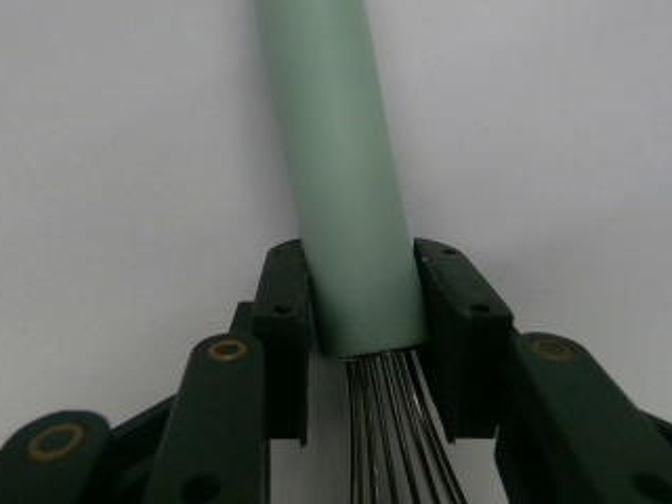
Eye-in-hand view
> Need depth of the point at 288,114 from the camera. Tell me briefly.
87 millimeters.
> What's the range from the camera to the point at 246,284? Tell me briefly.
I'd say 111 millimeters.
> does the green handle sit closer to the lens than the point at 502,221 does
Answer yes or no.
yes
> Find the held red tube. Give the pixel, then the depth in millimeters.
No held red tube in view, so I can't say.
